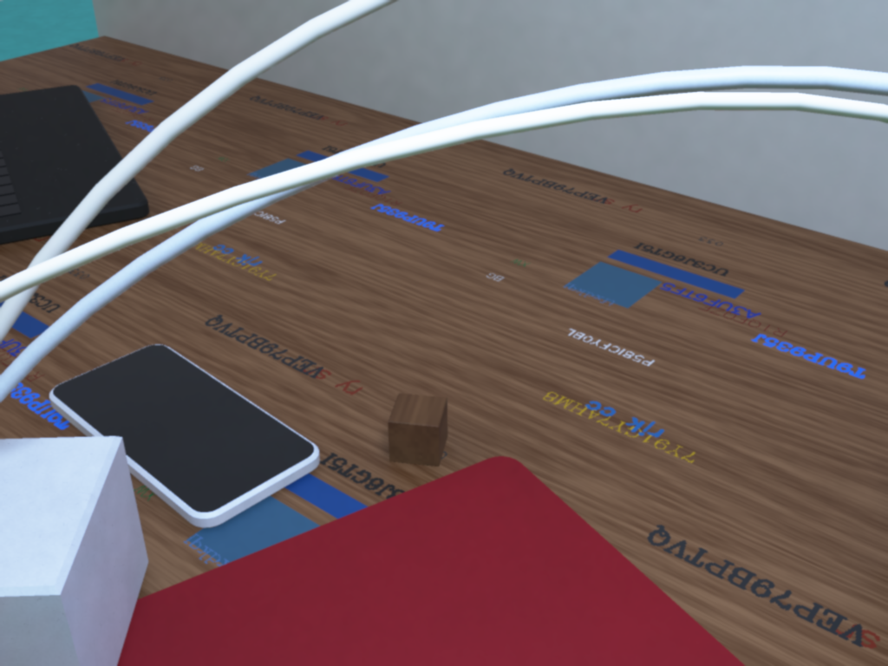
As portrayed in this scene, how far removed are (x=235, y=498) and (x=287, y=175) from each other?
0.239 meters

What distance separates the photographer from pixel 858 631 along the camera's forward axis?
38.4 cm

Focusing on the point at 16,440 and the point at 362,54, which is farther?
the point at 362,54

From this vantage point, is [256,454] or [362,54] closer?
[256,454]

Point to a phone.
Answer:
(186,434)

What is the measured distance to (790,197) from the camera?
2.251 feet

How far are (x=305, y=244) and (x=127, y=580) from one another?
32.7cm

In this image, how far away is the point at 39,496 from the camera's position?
1.148 feet

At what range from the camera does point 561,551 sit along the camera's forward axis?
0.421 metres

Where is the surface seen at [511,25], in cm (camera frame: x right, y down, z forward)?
(5.1, -23.4, 77.4)

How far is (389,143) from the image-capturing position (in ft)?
0.774

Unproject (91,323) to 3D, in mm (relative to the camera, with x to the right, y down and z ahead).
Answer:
(-203, -6, 586)

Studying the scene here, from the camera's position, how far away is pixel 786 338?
22.28 inches

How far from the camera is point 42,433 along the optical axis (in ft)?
1.624

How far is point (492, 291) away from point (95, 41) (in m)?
0.702

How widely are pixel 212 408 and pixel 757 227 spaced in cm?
39.4

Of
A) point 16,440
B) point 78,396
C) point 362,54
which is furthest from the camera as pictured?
point 362,54

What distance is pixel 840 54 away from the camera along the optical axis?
0.627 metres
